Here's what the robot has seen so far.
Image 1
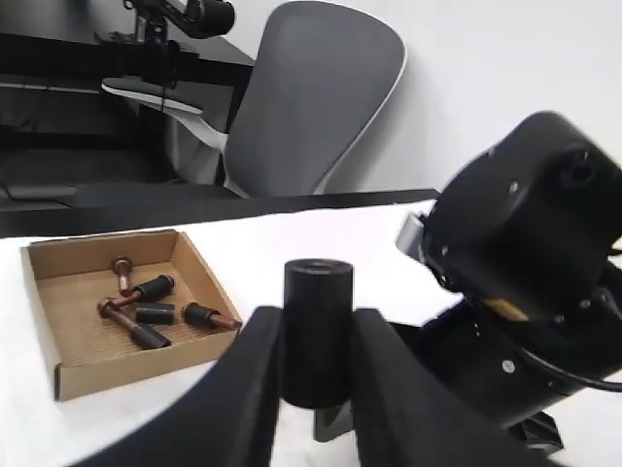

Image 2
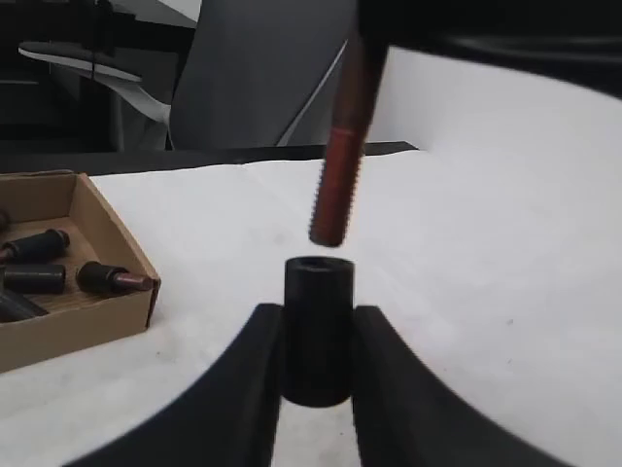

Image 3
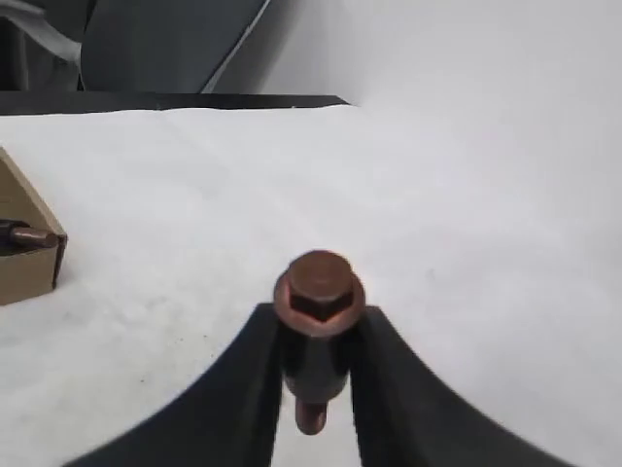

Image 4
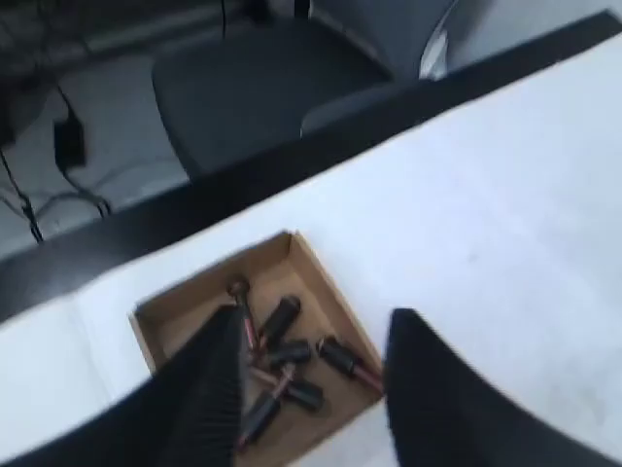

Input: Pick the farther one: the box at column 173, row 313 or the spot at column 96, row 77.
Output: The spot at column 96, row 77.
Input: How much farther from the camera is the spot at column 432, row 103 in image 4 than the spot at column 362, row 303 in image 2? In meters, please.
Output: 0.178 m.
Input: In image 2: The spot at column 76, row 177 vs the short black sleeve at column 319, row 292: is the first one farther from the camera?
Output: Yep.
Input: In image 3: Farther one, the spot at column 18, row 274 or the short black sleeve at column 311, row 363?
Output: The spot at column 18, row 274.
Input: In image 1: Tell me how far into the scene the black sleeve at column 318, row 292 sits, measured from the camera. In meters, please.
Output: About 0.108 m.
